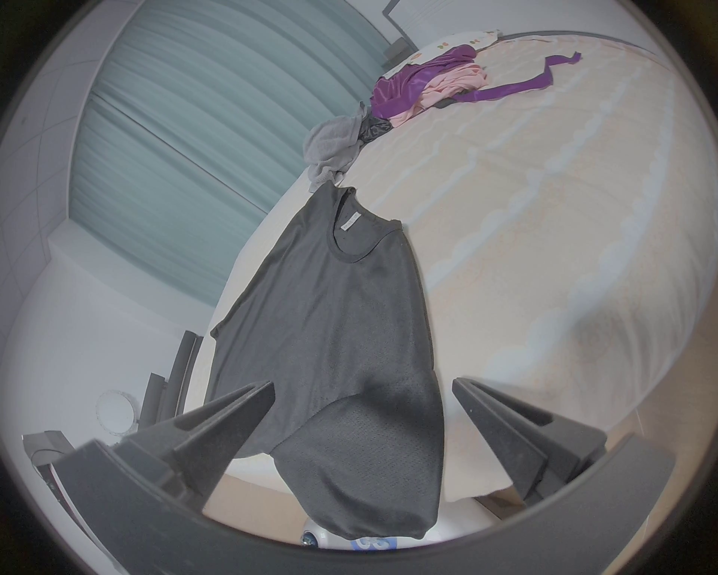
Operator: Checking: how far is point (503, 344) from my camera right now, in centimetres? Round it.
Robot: Point (503, 344) sits about 8cm away.
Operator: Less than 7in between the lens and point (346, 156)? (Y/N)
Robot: N
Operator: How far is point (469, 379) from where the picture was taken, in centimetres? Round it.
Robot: That's 9cm.
